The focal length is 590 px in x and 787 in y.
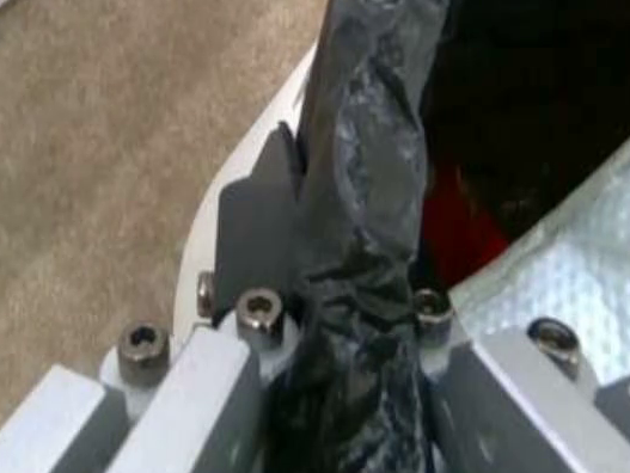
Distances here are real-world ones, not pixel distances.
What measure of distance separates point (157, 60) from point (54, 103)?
0.296ft

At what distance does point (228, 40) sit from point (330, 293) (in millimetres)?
452

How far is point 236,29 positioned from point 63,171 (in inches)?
7.26

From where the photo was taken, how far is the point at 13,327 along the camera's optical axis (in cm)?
38.1

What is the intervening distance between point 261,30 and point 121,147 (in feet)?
0.524

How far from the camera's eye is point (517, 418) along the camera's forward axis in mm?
80

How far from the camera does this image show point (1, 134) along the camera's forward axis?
1.355 ft

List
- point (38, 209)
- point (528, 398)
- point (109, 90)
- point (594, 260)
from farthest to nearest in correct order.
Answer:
point (109, 90)
point (38, 209)
point (594, 260)
point (528, 398)

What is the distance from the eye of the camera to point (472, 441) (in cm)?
8.9

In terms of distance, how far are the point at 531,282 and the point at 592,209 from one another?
2.1 centimetres

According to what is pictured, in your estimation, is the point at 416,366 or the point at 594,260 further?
the point at 594,260

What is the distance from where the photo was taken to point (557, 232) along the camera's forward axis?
160mm

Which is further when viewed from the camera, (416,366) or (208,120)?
(208,120)

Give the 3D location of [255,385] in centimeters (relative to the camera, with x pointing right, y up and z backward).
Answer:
(-0.9, -1.6, -8.8)

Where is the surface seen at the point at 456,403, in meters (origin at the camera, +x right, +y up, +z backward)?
(0.021, -0.018, -0.092)

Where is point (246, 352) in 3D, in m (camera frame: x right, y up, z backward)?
(-0.010, -0.013, -0.086)

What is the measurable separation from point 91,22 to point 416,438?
0.459 metres

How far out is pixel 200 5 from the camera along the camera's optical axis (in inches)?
20.16

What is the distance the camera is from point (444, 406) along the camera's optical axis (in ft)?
0.311

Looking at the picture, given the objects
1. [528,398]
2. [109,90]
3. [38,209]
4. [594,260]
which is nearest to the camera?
[528,398]

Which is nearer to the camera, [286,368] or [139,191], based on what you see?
[286,368]

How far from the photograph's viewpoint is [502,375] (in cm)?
8.3

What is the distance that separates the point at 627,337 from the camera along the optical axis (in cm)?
14.9
